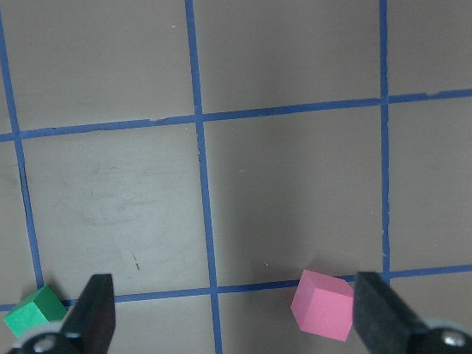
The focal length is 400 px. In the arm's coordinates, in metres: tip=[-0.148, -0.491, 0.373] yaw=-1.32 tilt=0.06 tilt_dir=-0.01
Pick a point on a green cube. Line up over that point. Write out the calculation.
Green cube: at (34, 312)
Spot straight below the gripper: (215, 171)
Gap right in the image ≈ -0.234 m
Gap up in the image ≈ -0.172 m
Image right, in the arm's axes = (cos(yaw), sin(yaw)) = (cos(-1.32), sin(-1.32)) = (0.248, -0.969)
Image up, in the arm's axes = (-sin(yaw), cos(yaw)) = (0.969, 0.248)
Move = gap right * image right + gap up * image up = -0.234 * (0.248, -0.969) + (-0.172) * (0.969, 0.248) = (-0.225, 0.184) m
Goal = tip + move = (-0.148, -0.491) + (-0.225, 0.184) = (-0.373, -0.307) m
Distance to move = sqrt((-0.225)^2 + 0.184^2) = 0.291 m
Lined up before the move (within 0.02 m)? 0.291 >= 0.02, so no
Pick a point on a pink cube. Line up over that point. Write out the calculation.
Pink cube: at (324, 304)
Spot straight below the gripper: (215, 171)
Gap right in the image ≈ 0.129 m
Gap up in the image ≈ -0.160 m
Image right, in the arm's axes = (cos(yaw), sin(yaw)) = (cos(-1.32), sin(-1.32)) = (0.248, -0.969)
Image up, in the arm's axes = (-sin(yaw), cos(yaw)) = (0.969, 0.248)
Move = gap right * image right + gap up * image up = 0.129 * (0.248, -0.969) + (-0.160) * (0.969, 0.248) = (-0.123, -0.165) m
Goal = tip + move = (-0.148, -0.491) + (-0.123, -0.165) = (-0.271, -0.656) m
Distance to move = sqrt((-0.123)^2 + (-0.165)^2) = 0.206 m
Lined up before the move (within 0.02 m)? 0.206 >= 0.02, so no
